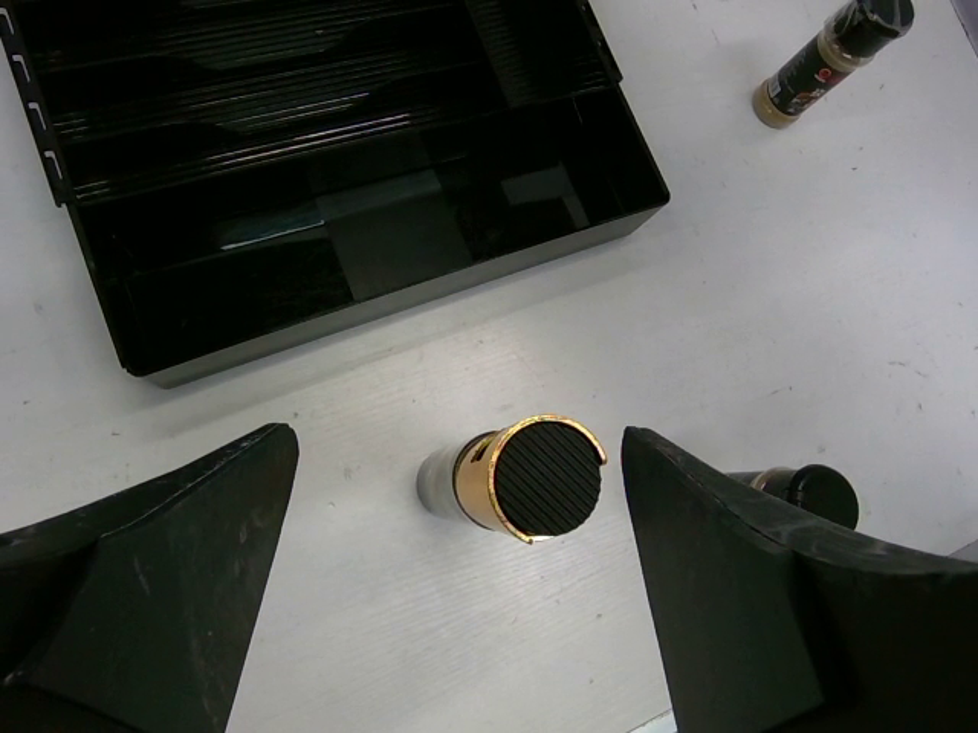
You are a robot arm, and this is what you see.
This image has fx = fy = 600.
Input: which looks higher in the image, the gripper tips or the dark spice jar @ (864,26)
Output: the dark spice jar @ (864,26)
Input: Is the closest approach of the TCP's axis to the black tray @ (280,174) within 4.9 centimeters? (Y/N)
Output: N
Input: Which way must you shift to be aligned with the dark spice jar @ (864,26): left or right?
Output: right
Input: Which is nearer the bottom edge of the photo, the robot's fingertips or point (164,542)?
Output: point (164,542)
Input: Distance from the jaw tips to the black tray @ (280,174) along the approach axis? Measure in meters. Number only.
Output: 0.211
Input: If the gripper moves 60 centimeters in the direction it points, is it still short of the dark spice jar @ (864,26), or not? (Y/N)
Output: N
